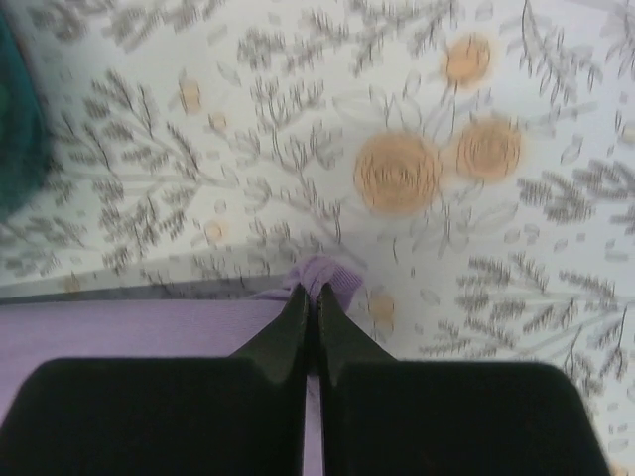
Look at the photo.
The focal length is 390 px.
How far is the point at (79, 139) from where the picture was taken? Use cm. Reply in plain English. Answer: Looking through the camera, the point at (79, 139) is about 20.4 centimeters away.
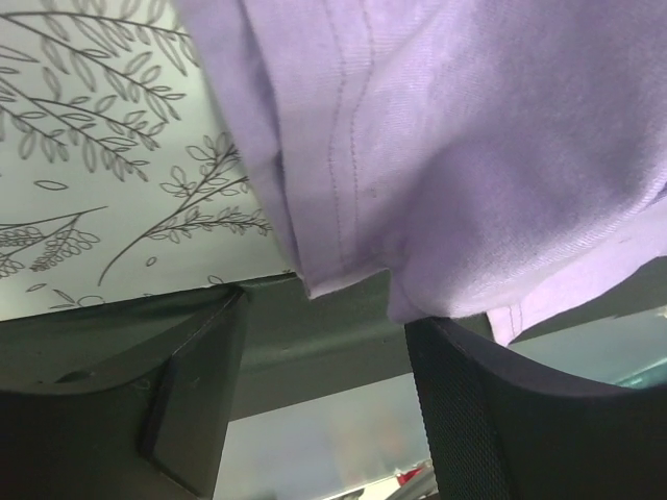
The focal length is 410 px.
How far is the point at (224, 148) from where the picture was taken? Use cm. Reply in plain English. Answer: Looking through the camera, the point at (224, 148) is about 9.6 centimeters away.
